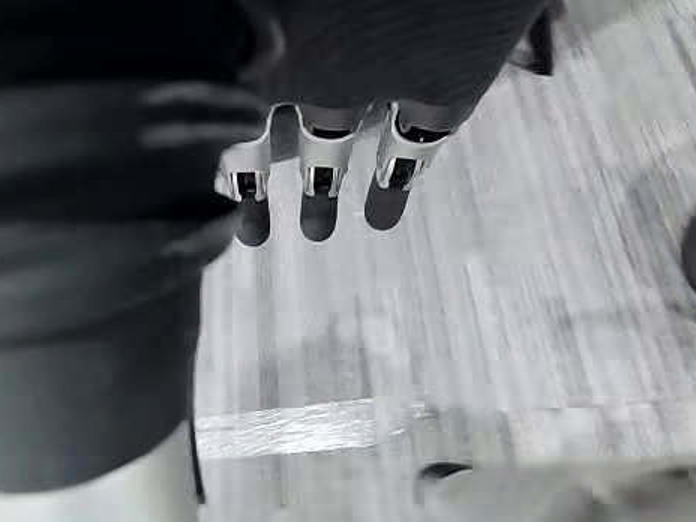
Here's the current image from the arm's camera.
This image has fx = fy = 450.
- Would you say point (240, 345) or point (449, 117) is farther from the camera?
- point (240, 345)
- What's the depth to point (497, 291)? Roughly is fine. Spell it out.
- six hundred two millimetres
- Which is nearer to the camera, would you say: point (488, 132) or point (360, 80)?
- point (360, 80)
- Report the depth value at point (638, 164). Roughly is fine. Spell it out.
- six hundred twenty-three millimetres
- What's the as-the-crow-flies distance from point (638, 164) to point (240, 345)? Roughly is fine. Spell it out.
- five hundred seventy-four millimetres
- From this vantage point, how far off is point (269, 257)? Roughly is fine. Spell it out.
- six hundred seventy-three millimetres
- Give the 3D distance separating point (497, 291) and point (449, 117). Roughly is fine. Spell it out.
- five hundred twenty-six millimetres
